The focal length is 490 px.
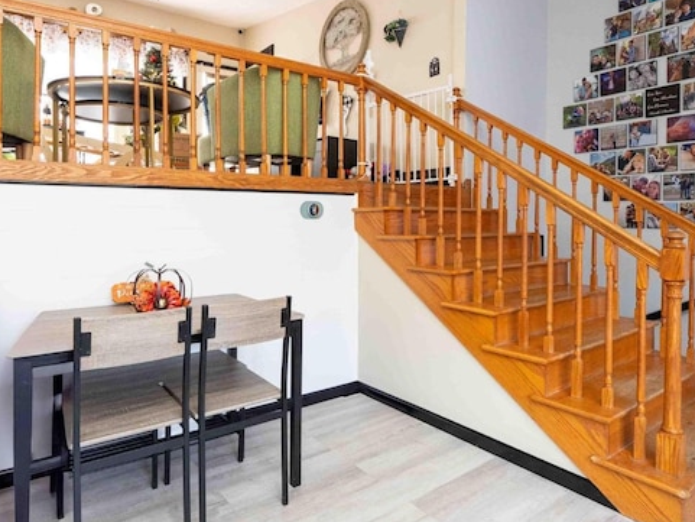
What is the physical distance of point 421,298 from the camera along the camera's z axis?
9.24 feet

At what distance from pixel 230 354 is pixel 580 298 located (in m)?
1.65

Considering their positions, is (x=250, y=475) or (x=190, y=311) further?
(x=250, y=475)

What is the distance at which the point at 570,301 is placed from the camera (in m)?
2.87

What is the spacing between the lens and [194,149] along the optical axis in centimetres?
253

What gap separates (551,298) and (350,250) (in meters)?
1.34

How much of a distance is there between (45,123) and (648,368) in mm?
5256

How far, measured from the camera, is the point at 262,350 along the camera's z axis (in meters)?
2.86

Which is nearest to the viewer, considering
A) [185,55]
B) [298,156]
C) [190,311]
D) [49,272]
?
[190,311]

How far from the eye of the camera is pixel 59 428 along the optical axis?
189cm

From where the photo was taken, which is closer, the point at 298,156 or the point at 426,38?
the point at 298,156

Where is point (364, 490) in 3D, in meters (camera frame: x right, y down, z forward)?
(0.07, 0.98, 2.13)

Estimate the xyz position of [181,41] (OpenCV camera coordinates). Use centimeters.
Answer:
(-87, -115, 246)

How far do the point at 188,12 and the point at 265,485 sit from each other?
5.61 meters

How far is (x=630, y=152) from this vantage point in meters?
4.06

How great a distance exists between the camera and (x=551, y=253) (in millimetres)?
2125

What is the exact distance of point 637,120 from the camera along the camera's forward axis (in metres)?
4.00

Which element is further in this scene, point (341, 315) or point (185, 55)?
point (185, 55)

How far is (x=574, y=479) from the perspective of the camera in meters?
2.17

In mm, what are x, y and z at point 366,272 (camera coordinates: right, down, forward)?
(117, 72, 3190)

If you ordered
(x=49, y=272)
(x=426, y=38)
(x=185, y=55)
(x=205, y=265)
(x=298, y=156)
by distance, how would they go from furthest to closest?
(x=185, y=55) → (x=426, y=38) → (x=298, y=156) → (x=205, y=265) → (x=49, y=272)

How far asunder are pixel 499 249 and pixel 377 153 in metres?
1.13

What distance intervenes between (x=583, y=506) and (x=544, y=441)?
0.94ft
